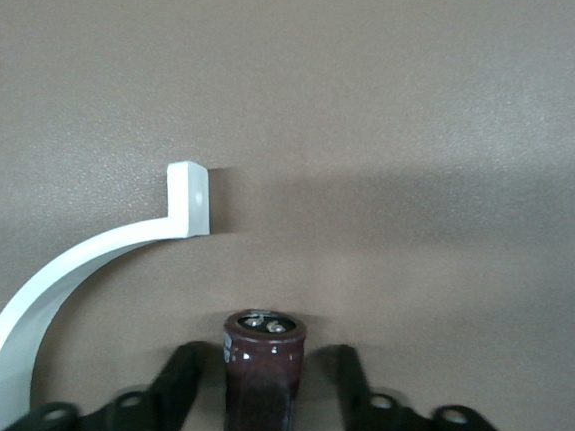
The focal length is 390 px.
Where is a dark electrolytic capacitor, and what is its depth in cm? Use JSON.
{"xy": [263, 340], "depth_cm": 12.7}
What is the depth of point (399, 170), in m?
0.15
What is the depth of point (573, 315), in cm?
15.1
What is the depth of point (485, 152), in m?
0.14
